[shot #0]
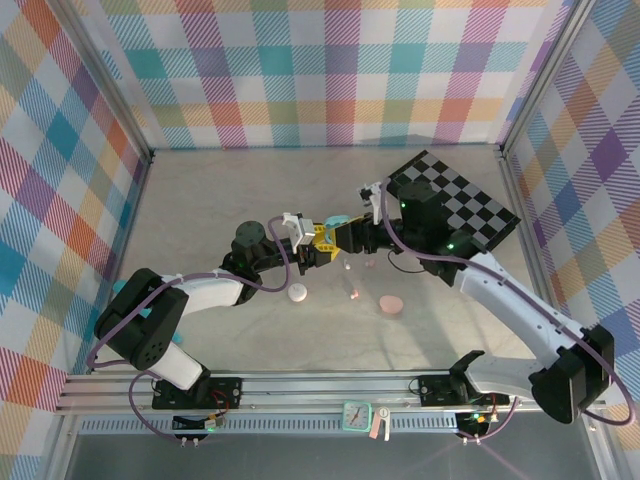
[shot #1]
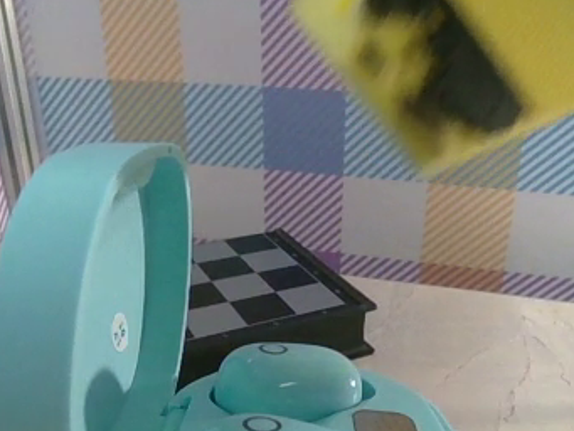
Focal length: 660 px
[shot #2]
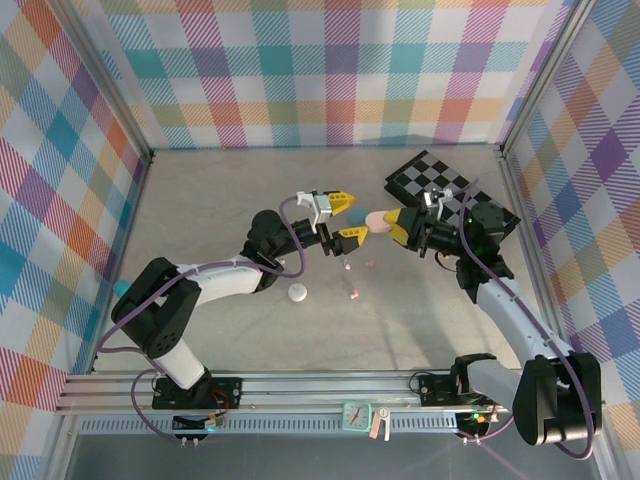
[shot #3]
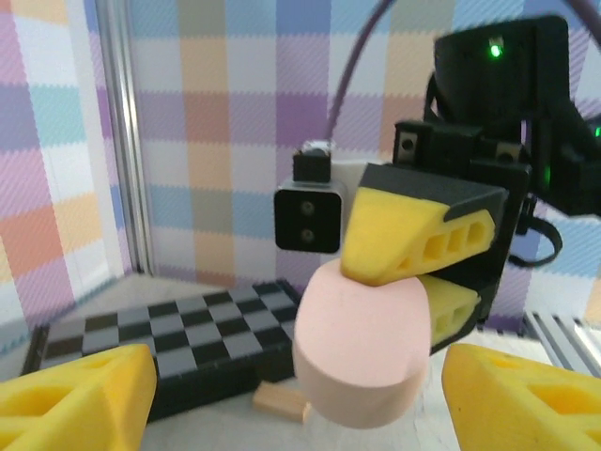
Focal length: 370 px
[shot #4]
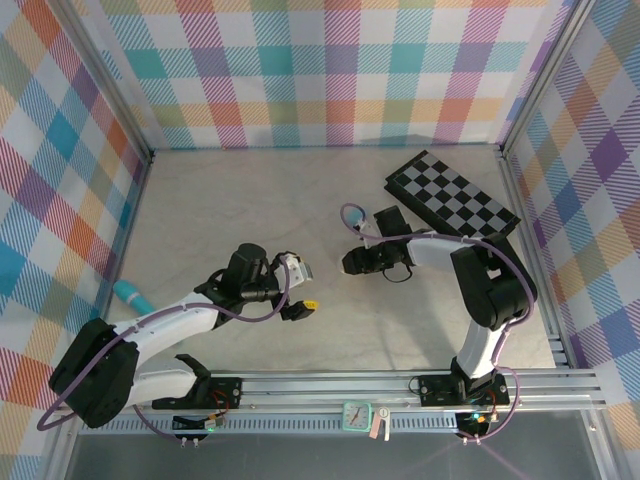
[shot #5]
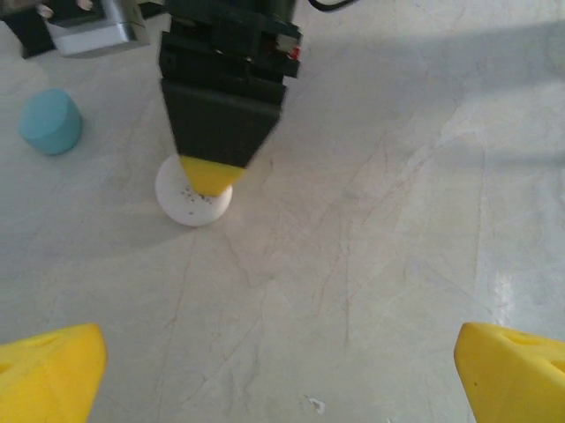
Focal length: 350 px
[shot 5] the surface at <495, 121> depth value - 0.254 m
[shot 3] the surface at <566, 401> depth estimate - 0.067 m
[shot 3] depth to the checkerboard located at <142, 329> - 0.480 m
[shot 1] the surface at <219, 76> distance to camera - 0.710 m
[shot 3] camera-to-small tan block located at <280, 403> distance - 0.402 m
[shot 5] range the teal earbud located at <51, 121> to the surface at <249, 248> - 0.195 m
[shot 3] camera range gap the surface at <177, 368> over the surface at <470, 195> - 0.278 m
